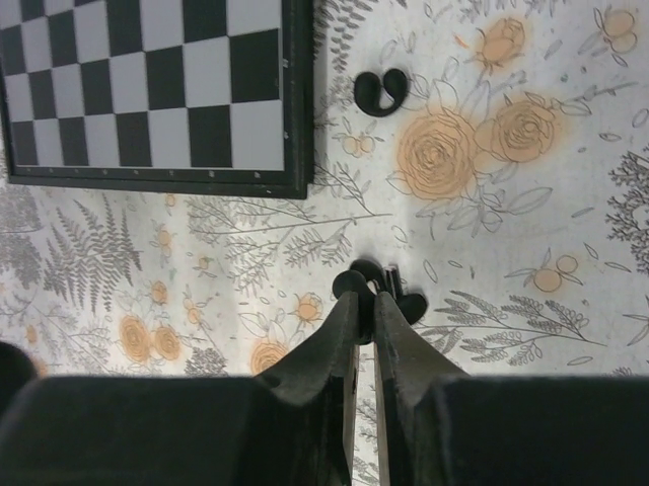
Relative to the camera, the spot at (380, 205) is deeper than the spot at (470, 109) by 1.3 in.
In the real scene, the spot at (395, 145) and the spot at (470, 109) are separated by 1.6 in, point to point.
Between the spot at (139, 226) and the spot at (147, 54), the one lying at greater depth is the spot at (139, 226).
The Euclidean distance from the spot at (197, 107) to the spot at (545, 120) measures 7.5 in.
